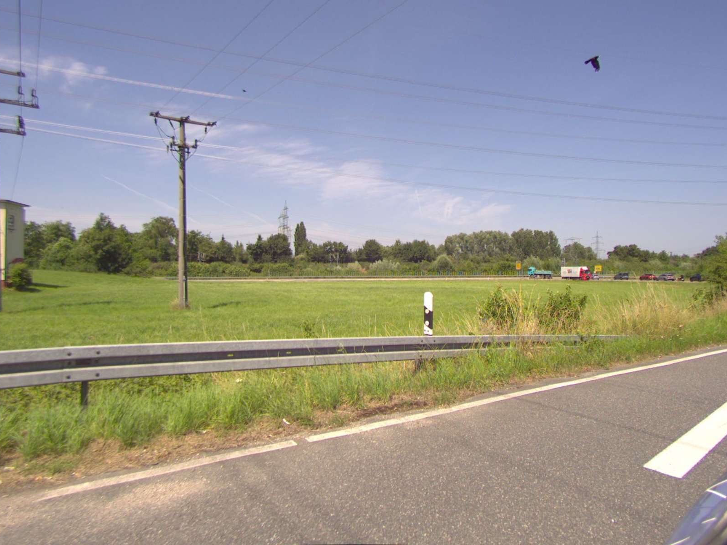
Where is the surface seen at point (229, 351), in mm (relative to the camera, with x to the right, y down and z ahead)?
(-4813, 2718, 16186)

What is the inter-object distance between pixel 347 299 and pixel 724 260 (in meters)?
26.5

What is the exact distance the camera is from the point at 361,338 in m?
18.8

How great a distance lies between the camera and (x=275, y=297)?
4334 centimetres

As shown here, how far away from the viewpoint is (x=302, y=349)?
1675 cm

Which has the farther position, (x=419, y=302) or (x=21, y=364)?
(x=419, y=302)

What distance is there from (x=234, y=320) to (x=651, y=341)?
20.1 metres

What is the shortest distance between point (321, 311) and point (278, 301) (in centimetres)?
1168

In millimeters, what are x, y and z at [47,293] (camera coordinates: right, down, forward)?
(-35002, 2229, 49493)

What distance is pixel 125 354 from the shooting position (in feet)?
48.9

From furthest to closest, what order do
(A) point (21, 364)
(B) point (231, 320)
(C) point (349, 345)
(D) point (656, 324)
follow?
1. (B) point (231, 320)
2. (C) point (349, 345)
3. (A) point (21, 364)
4. (D) point (656, 324)

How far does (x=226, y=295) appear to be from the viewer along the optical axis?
47633 millimetres

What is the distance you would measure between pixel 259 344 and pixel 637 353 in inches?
513

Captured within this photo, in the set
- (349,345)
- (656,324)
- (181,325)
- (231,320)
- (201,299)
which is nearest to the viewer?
(656,324)

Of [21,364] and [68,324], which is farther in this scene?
[68,324]

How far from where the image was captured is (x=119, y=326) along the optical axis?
22.5 m

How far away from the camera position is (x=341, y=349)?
650 inches

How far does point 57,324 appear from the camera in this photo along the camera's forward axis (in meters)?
23.4

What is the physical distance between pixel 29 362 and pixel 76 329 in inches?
300

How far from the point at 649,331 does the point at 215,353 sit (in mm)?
13125

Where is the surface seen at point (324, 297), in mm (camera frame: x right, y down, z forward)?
(-3828, 2386, 44302)

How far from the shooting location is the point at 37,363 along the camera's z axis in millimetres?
14137

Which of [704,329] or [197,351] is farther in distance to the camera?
[197,351]
